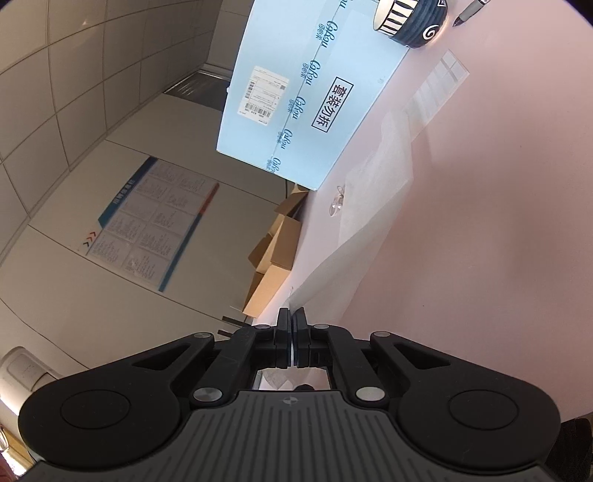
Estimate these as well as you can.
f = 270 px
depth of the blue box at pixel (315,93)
Approximately 48 cm
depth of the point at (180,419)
Approximately 5 cm
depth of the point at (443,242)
Approximately 16 cm
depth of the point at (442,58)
Approximately 23 cm
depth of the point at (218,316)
Approximately 183 cm
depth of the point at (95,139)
Approximately 212 cm
